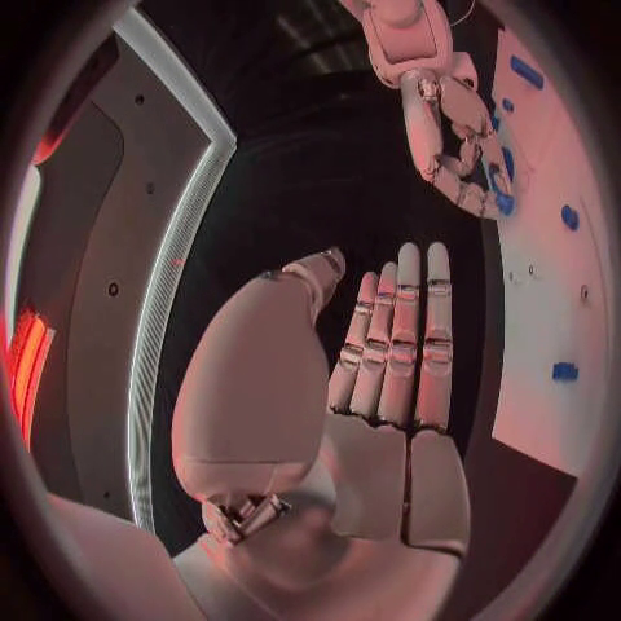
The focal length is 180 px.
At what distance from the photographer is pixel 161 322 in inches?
20.75

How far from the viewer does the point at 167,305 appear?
1.762ft

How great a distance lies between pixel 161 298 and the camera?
536mm
